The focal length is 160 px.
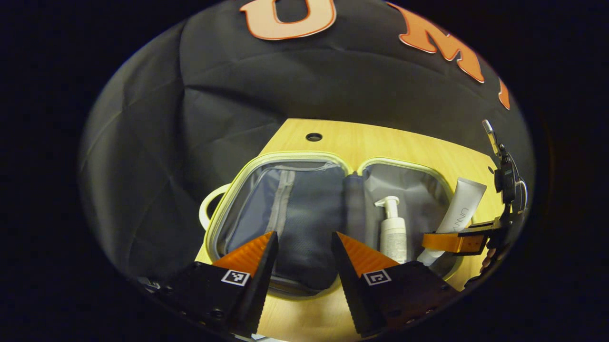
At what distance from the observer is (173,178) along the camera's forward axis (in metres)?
0.488

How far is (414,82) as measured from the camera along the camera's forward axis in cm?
30.8

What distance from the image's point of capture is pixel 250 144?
2.255 ft
